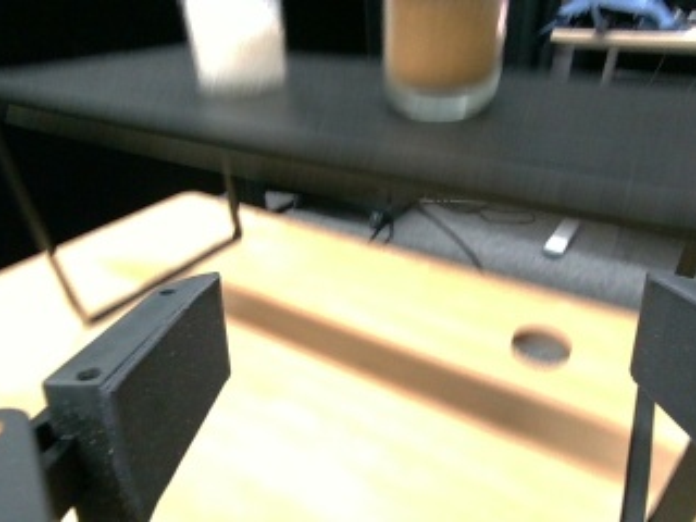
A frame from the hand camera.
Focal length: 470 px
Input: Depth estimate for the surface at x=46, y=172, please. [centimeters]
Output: 78.1 cm or so.
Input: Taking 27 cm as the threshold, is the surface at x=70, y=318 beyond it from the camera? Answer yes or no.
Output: yes
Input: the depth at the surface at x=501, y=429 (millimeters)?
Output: Around 312 mm.
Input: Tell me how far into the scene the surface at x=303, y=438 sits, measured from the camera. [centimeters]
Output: 31.5 cm or so.
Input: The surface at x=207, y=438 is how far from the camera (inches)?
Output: Depth: 12.5 in.
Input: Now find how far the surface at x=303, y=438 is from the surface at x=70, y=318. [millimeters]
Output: Around 257 mm.
